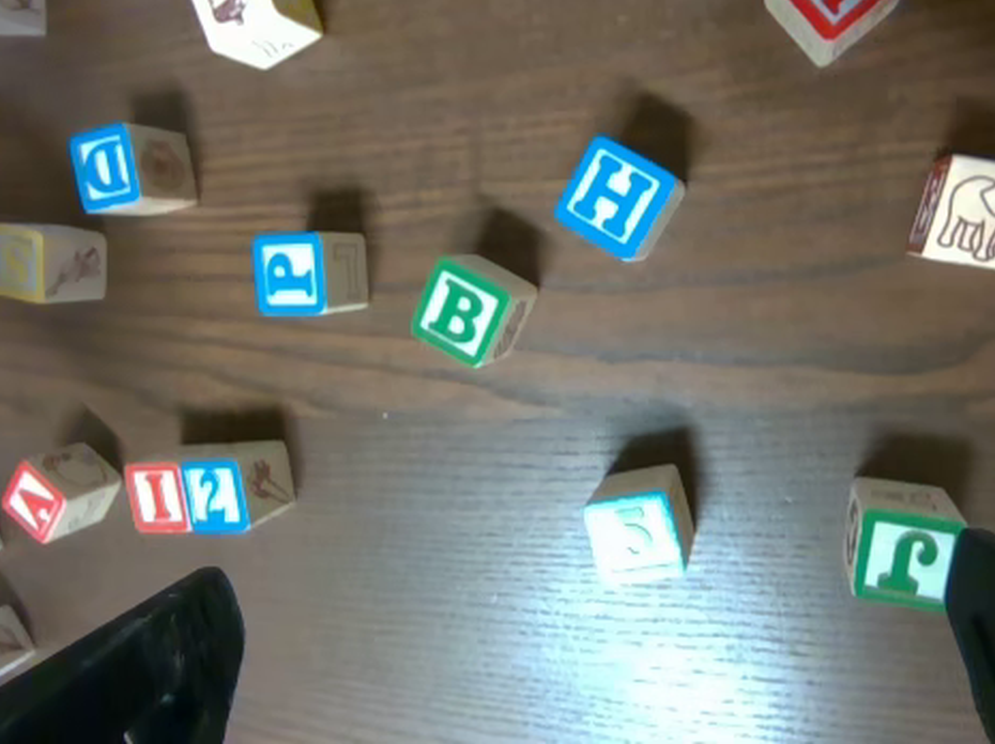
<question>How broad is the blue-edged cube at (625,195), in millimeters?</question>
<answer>33 mm</answer>
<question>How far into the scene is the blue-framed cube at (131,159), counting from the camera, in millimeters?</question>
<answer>267 mm</answer>
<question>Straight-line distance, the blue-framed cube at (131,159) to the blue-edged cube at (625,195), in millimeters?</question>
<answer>196 mm</answer>
